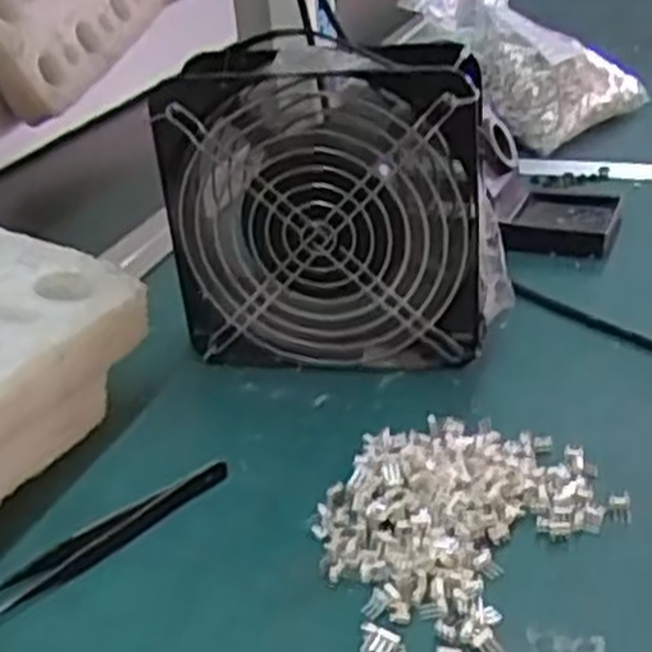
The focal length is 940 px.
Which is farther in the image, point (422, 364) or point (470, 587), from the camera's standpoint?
point (422, 364)

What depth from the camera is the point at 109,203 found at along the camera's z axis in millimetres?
822

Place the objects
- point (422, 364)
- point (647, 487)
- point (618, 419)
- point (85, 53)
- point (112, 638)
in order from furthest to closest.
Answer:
point (85, 53)
point (422, 364)
point (618, 419)
point (647, 487)
point (112, 638)

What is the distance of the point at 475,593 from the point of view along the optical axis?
1.089 feet

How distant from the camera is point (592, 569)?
0.34 meters

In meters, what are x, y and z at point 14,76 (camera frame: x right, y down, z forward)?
(-0.250, -0.201, 0.762)

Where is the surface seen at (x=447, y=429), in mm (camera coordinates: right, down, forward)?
(54, 46, 412)

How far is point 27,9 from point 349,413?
1.722 feet

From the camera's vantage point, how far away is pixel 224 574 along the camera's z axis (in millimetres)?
357

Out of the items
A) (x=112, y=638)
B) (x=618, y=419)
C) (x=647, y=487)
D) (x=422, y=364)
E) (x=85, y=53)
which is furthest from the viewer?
(x=85, y=53)

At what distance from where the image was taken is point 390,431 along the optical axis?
1.362ft

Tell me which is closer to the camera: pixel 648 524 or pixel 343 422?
pixel 648 524

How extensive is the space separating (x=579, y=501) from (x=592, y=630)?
0.207 ft

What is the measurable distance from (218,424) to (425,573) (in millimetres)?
146

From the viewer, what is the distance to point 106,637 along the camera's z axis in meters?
0.33

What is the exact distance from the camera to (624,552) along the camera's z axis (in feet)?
1.14

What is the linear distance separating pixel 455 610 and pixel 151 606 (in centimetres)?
11.1

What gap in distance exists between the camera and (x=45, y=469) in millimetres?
415

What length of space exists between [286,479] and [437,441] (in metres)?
0.07

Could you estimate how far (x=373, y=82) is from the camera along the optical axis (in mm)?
405

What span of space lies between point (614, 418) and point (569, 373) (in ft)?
0.14

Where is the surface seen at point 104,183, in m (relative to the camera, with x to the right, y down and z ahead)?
(-0.193, -0.124, 0.825)

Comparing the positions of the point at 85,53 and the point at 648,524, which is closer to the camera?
the point at 648,524
